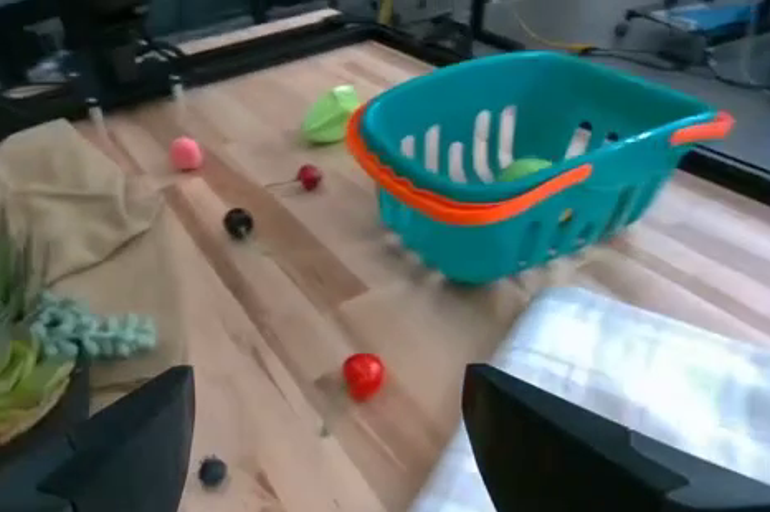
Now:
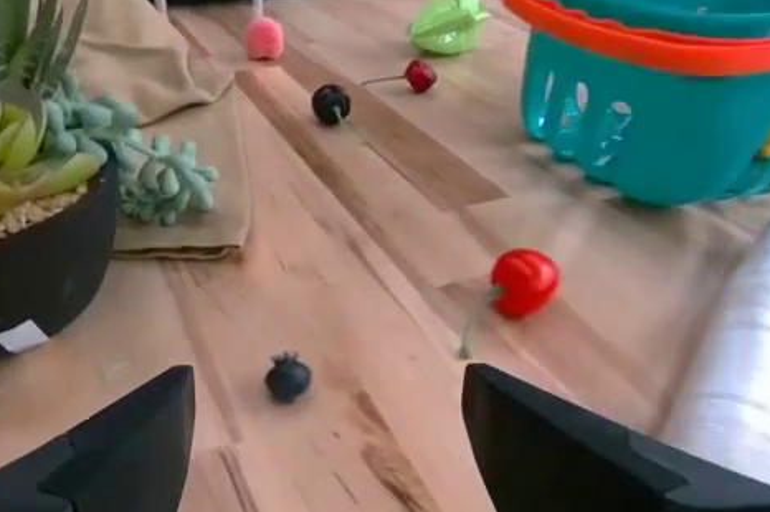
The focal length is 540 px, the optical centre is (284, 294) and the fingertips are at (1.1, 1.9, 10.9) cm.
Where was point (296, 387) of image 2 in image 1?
[218, 477]
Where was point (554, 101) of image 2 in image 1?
[393, 213]
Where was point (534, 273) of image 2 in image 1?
[366, 371]
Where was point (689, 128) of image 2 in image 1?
[472, 245]
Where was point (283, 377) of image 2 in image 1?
[208, 472]
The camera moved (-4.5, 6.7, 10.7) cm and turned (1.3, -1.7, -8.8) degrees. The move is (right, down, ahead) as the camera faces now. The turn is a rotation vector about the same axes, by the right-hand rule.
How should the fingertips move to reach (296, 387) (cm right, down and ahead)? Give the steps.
Match in image 1: (218, 477)
Lens distortion: small
With the camera's turn undone = (218, 477) rotated by (-1.3, 1.7, 8.8) degrees = (205, 479)
Disparity in y = 479 − 387 = 92 px
Pixels from centre = 479 − 294 = 185 px
Depth = (focal length × move down − pixels from centre × move ahead) / disparity = (540 × 6.7 − 185 × 10.7) / 92 = (3618 − 1979.5) / 92 = 1638.5 / 92 = 17.8 cm
Right of the camera = (x − centre x) × depth / focal length = (296 − 284) × 17.8 / 540 = 0.4 cm
Down from the camera = (y − centre y) × depth / focal length = (387 − 294) × 17.8 / 540 = 3.1 cm
Offset = (right, down, depth) − fingertips = (0.4, 3.1, 17.8) − (1.1, 1.9, 10.9) = (-0.7, 1.2, 6.9) cm
Between the fingers? no
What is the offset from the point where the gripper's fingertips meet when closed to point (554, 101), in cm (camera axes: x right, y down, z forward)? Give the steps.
Match in image 1: (393, 213)
Lens distortion: small
With the camera's turn undone = (393, 213) rotated by (-1.3, 1.7, 8.8) degrees = (420, 244)
Disparity in y = 244 − 101 = 143 px
Pixels from centre = 244 − 294 = -50 px
Depth = (focal length × move down − pixels from centre × move ahead) / disparity = (540 × 6.7 − (-50) × 10.7) / 143 = (3618 − (-535)) / 143 = 4153 / 143 = 29.0 cm
Right of the camera ≈ 14.6 cm
Down from the camera ≈ -10.5 cm
Offset = (right, down, depth) − fingertips = (14.6, -10.5, 29.0) − (1.1, 1.9, 10.9) = (13.5, -12.4, 18.1) cm
Between the fingers? no
